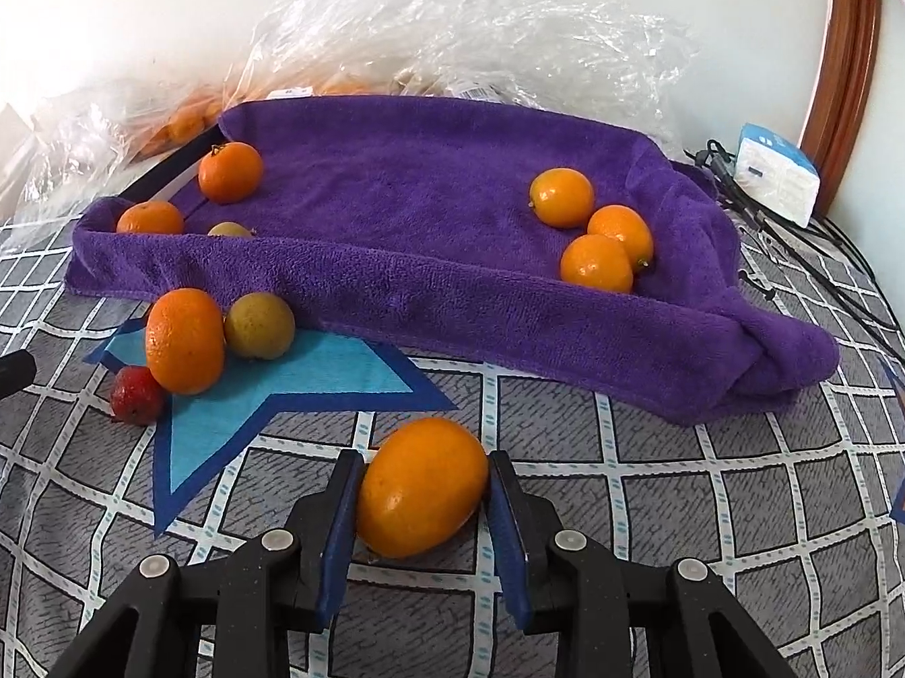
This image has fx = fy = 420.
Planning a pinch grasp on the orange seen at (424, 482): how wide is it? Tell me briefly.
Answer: The physical width of the orange seen at (424, 482) comes out to 3 centimeters.
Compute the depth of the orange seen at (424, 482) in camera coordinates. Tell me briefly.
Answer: Looking through the camera, the orange seen at (424, 482) is about 10 centimeters away.
